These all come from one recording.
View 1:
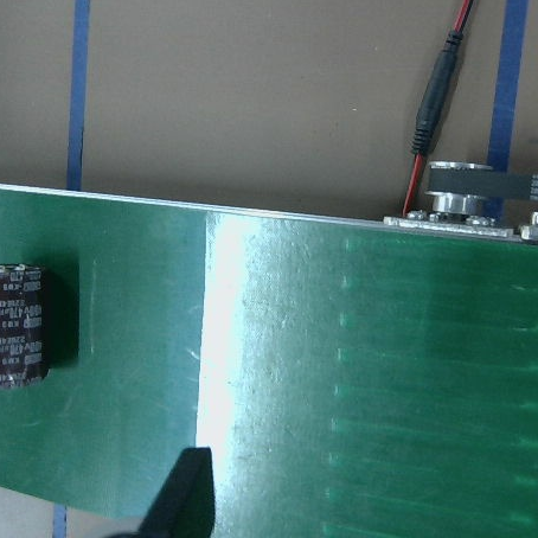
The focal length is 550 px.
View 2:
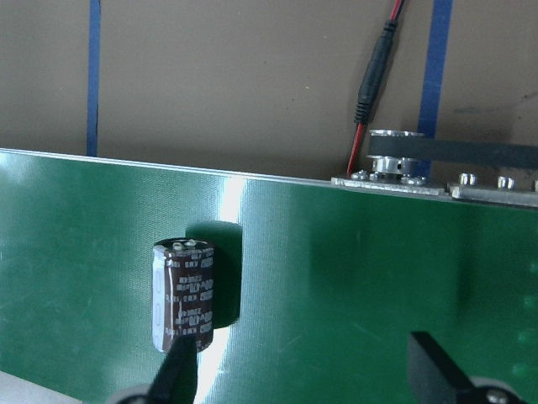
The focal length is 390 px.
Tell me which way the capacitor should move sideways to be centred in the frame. right
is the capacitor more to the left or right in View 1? left
